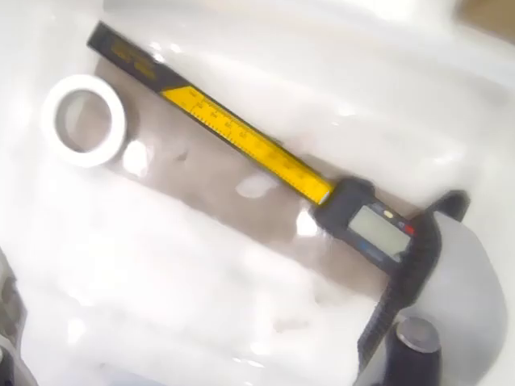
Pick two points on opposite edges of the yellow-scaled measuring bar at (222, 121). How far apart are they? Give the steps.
Actual size ≈ 16.1 cm
Edges: (93, 32), (328, 195)
Size in pixels = √((328 - 93)² + (195 - 32)²) = 286 px
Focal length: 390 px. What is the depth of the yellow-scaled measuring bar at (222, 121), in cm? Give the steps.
Depth = focal length · actual size / size in pixels = 390 · 16.1 / 286 = 22.0 cm
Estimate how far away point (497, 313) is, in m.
0.084
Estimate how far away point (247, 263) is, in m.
0.242
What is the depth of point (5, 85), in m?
0.234
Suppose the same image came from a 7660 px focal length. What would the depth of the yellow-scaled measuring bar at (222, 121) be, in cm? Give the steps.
Depth = focal length · actual size / size in pixels = 7660 · 16.1 / 286 = 431.2 cm
